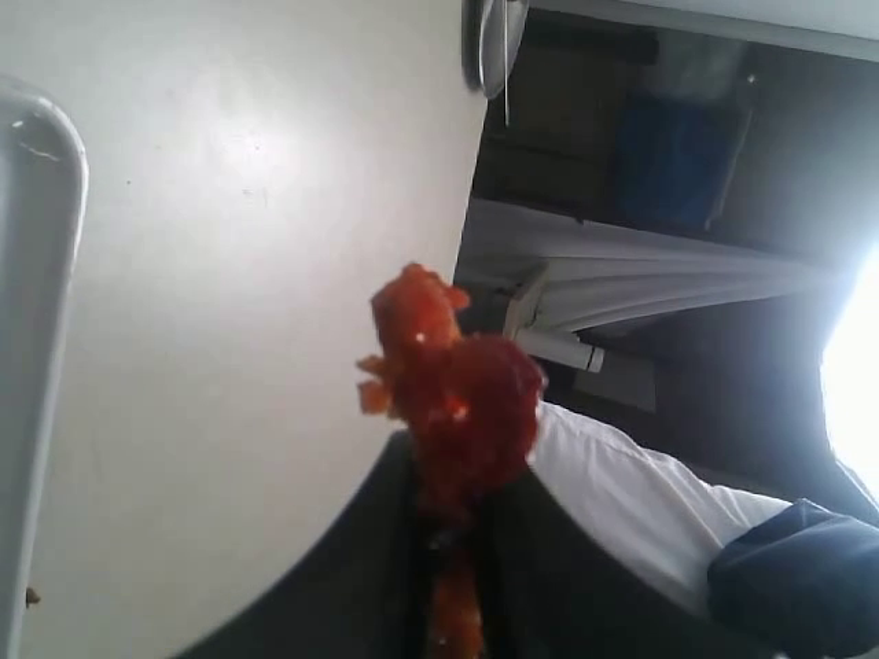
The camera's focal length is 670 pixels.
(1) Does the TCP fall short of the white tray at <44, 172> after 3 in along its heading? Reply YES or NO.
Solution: YES
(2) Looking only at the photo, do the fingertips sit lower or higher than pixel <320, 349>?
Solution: The fingertips are lower in the photo.
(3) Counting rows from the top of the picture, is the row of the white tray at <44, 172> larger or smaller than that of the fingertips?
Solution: The row number is smaller for the white tray at <44, 172>.
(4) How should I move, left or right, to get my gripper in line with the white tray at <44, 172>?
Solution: That's left.
